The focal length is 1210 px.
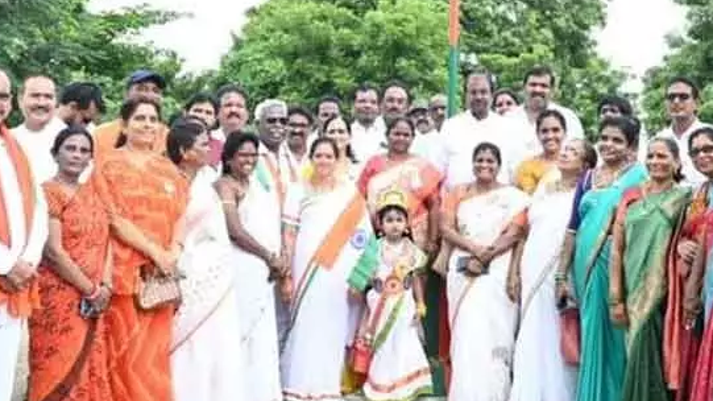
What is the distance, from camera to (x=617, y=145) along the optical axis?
6.64 metres

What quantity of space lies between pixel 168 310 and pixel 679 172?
2.82 metres

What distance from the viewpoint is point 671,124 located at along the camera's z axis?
24.5ft

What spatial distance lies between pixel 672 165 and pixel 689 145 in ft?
0.51

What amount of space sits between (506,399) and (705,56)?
15.9m

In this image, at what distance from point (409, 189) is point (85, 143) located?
92.7 inches

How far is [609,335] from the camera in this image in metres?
6.63

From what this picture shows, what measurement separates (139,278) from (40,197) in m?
0.90

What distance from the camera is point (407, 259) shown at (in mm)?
7616

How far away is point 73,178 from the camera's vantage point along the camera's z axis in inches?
238

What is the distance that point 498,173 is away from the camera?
7.54 meters

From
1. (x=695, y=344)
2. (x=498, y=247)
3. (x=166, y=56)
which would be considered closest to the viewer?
(x=695, y=344)

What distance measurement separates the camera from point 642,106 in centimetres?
2308

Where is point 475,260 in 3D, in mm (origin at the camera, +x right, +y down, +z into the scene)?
(723, 363, 7357)

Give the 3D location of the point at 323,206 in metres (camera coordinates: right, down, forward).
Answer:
(-0.20, 0.03, 7.57)

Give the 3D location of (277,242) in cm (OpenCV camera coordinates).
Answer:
(-48, 25, 744)

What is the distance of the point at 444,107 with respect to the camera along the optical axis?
11.5 meters

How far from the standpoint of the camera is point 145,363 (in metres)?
6.41

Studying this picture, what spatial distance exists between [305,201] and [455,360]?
54.0 inches

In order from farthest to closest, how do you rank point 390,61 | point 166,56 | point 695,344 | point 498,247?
point 166,56 > point 390,61 > point 498,247 > point 695,344

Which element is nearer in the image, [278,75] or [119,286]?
[119,286]

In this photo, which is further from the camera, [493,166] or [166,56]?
[166,56]
